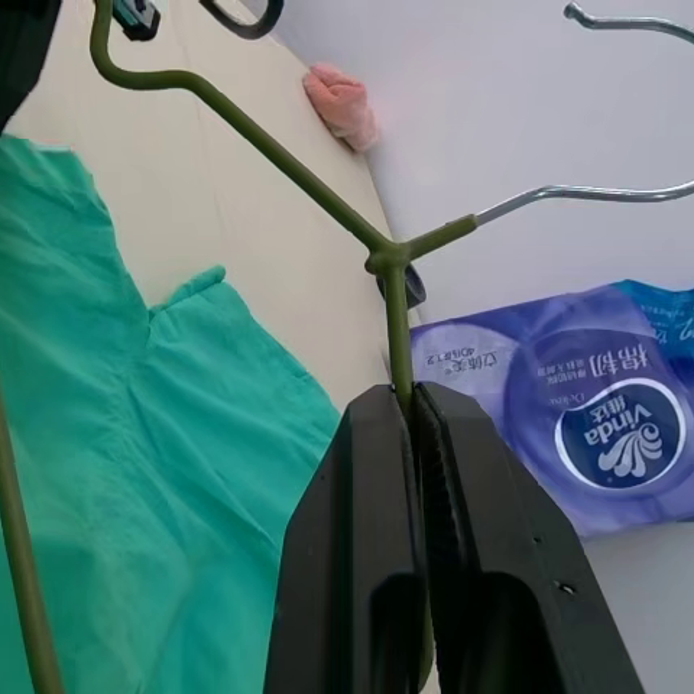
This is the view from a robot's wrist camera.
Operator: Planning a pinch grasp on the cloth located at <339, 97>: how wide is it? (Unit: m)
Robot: 0.069m.
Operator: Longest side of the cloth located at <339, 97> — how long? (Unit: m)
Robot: 0.143m.
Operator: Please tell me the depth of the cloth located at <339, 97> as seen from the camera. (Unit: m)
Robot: 0.768m.
